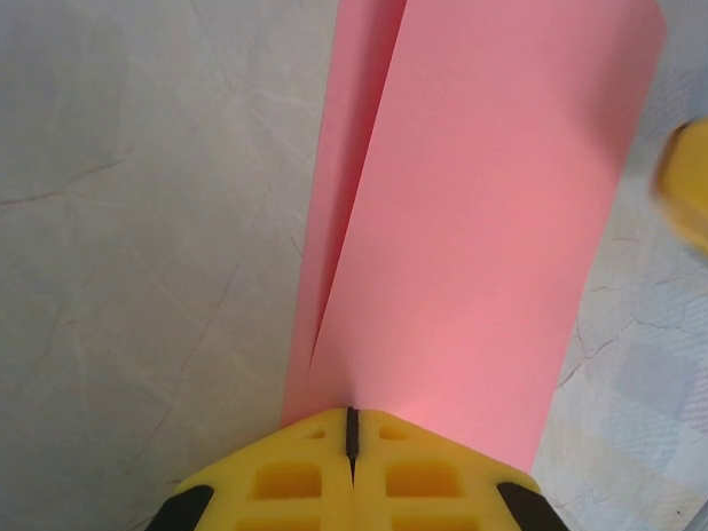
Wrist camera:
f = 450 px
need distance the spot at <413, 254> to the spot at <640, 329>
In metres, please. 0.145 m
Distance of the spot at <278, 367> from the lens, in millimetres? 79 mm
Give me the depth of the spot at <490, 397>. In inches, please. 5.0 in
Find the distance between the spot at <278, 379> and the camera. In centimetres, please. 8.0 cm
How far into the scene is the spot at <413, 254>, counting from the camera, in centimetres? 9.2 cm
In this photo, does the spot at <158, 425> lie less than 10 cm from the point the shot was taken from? yep
